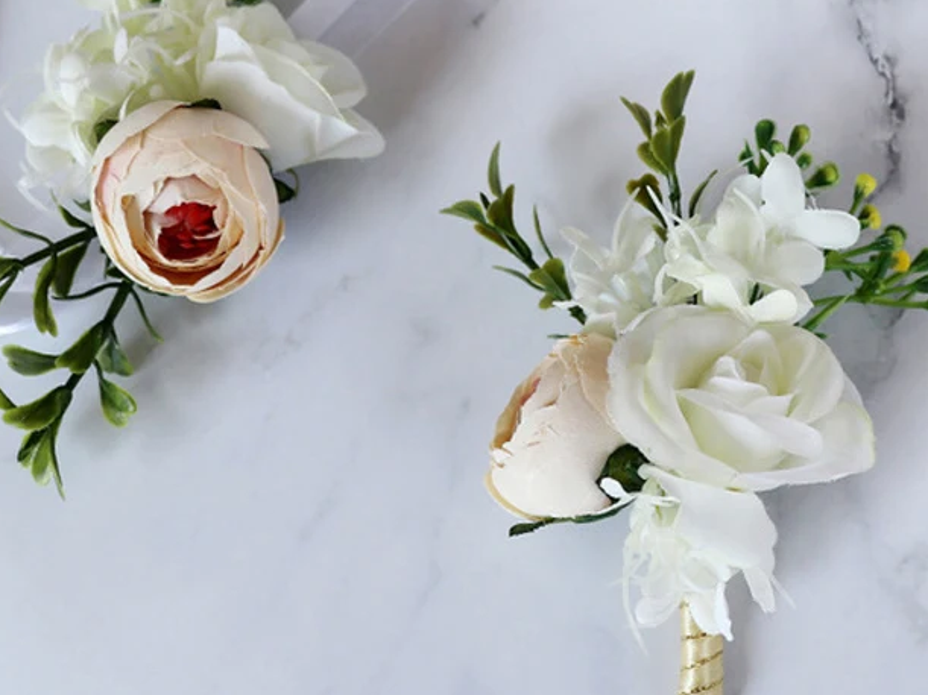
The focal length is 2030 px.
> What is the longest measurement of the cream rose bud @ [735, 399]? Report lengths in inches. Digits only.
1.9
